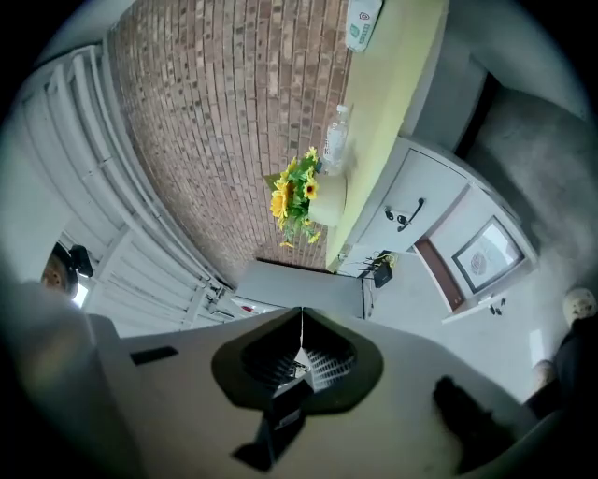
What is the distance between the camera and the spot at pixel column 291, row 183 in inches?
11.1 inches
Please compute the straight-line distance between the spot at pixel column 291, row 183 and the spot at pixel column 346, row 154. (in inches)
7.6 inches
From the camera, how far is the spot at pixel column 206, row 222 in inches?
54.9 inches
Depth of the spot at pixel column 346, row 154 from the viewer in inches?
13.5 inches
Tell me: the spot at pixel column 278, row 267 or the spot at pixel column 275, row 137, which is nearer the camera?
the spot at pixel column 275, row 137
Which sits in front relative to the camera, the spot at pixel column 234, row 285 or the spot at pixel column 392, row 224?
the spot at pixel column 392, row 224
